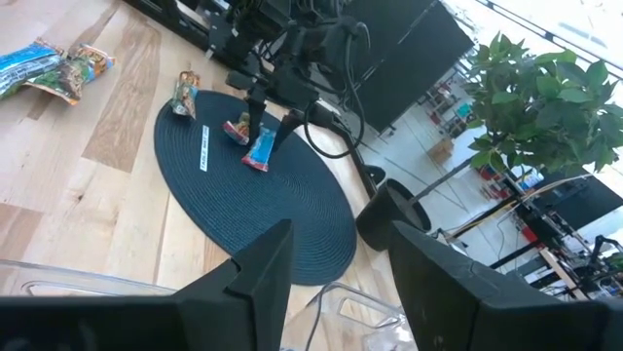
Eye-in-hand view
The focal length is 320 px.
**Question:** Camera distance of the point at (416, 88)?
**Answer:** The depth of the point at (416, 88) is 397.2 cm.

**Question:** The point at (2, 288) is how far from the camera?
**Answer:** The point at (2, 288) is at a depth of 20.8 cm.

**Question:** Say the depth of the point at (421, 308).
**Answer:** In camera coordinates, the point at (421, 308) has a depth of 8.1 cm.

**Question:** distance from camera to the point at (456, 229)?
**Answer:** Looking through the camera, the point at (456, 229) is about 365.2 cm away.

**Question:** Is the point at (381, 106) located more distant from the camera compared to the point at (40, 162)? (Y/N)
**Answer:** Y

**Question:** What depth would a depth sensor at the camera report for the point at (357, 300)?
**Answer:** From the lens, the point at (357, 300) is about 29.2 cm away.

